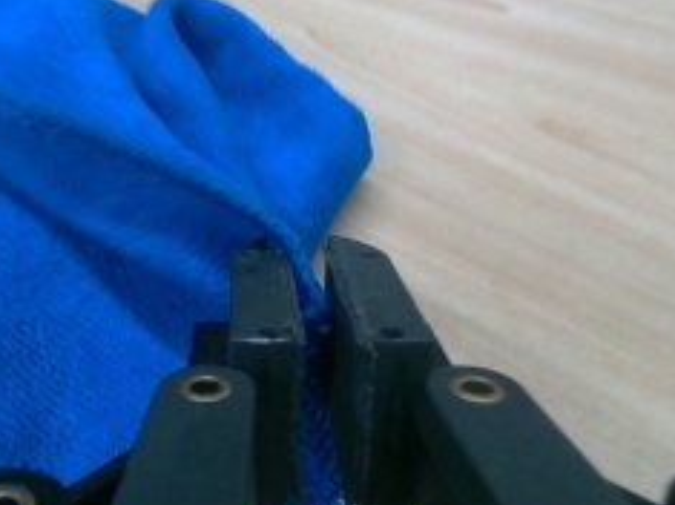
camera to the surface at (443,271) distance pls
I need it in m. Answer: 0.173 m
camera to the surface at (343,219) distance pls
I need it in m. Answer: 0.183 m
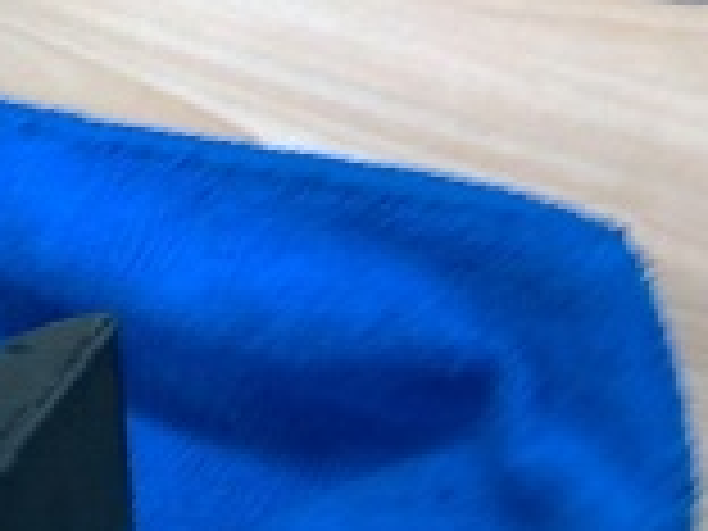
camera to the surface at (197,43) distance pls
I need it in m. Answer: 0.230 m
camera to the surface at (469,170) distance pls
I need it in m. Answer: 0.203 m
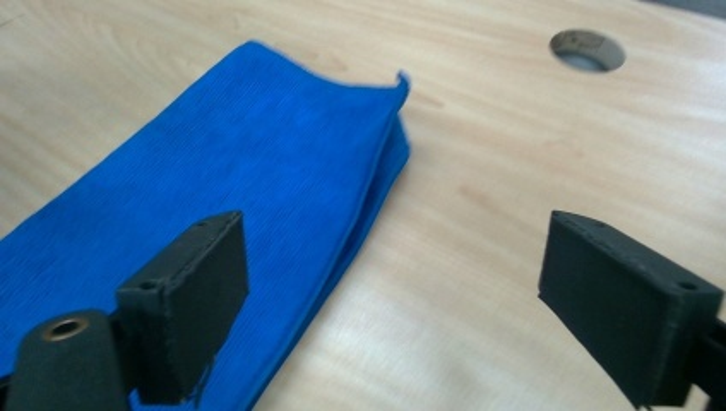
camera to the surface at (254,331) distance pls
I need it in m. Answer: 0.154 m
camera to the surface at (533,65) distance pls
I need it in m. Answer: 0.251 m
